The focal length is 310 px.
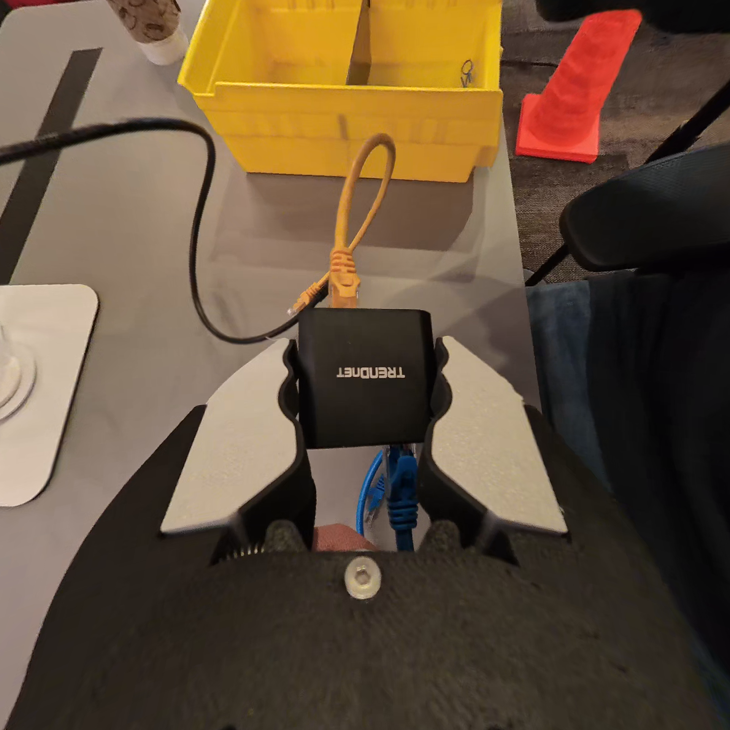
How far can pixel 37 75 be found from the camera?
0.45 meters

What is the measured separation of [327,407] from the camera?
0.11 meters

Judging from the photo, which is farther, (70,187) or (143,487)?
(70,187)

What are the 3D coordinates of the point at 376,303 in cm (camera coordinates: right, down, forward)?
(1.2, -6.2, 31.3)

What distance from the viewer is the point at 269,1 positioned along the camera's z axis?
359 mm

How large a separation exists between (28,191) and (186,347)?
32.5 centimetres

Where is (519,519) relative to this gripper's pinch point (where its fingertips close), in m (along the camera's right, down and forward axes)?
(0.031, 0.041, -0.082)

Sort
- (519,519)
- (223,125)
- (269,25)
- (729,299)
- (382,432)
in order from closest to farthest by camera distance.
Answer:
(519,519), (382,432), (729,299), (223,125), (269,25)

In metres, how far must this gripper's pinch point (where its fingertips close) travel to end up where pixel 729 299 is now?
0.27

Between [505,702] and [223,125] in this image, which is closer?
[505,702]

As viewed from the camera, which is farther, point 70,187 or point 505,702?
point 70,187

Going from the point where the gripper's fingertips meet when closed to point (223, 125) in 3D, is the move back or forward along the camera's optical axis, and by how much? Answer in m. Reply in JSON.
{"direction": "forward", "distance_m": 0.164}

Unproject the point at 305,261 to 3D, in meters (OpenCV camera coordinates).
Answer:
(-0.065, -0.113, 0.333)

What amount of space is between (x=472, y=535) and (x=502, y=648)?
24 mm

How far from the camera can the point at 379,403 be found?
0.358 ft

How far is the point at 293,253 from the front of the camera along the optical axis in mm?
336

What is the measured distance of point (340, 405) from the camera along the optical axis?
0.351 ft

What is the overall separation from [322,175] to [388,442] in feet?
1.17

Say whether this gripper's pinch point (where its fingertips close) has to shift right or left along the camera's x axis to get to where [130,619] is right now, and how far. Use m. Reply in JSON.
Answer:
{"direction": "left", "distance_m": 0.037}

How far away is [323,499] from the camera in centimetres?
26.6

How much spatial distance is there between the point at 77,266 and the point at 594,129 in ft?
5.40

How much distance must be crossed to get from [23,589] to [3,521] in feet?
0.21

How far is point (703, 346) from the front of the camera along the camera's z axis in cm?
22.0

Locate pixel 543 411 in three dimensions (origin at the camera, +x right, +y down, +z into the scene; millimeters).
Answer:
(174, 46, 298)

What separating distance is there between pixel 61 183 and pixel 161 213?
152 millimetres

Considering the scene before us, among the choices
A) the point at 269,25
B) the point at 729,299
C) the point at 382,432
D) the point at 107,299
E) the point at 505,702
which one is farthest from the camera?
the point at 269,25

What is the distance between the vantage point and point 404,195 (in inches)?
13.67
